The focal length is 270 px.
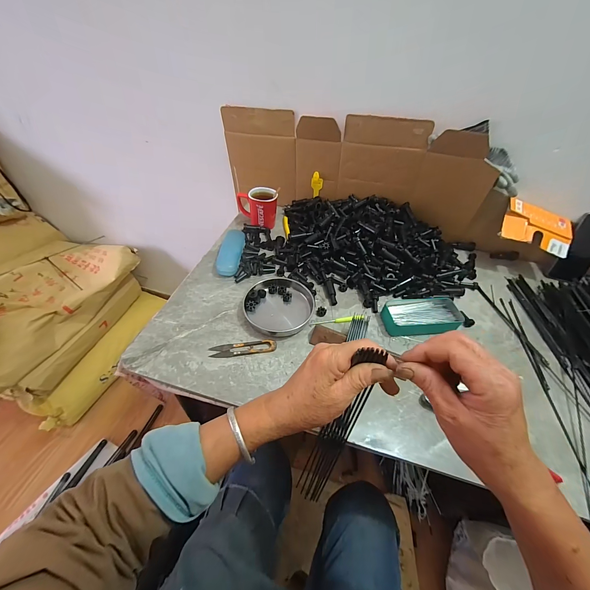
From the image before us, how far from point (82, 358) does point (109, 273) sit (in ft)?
1.166

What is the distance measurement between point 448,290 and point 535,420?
0.289 metres

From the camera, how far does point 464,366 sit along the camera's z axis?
0.208m

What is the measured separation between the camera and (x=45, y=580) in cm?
17.9

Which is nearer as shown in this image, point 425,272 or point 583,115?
point 425,272

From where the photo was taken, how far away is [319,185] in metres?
0.774

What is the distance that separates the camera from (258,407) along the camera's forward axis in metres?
0.268

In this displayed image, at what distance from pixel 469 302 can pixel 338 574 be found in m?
0.594

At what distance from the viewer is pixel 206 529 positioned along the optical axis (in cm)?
45.6

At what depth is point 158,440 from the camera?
26.3 centimetres

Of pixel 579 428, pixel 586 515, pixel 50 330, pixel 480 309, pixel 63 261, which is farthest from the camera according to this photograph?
pixel 63 261

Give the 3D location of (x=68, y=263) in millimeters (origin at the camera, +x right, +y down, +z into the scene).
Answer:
(-967, -136, 1137)

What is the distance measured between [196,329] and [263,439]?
311 mm

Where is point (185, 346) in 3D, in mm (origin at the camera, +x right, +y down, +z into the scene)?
(-201, 93, 487)

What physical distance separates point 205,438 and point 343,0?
4.079 feet

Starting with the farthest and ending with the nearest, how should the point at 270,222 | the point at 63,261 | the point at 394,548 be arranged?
the point at 63,261 > the point at 270,222 > the point at 394,548

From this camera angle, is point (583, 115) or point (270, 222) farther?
point (583, 115)

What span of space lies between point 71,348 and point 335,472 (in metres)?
1.129

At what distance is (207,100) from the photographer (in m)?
1.192

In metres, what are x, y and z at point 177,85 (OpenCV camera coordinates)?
(-0.505, -0.899, 1.146)

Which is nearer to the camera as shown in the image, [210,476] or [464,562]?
[210,476]

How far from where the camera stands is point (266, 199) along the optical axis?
73.3 centimetres

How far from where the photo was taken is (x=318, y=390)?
0.247 m
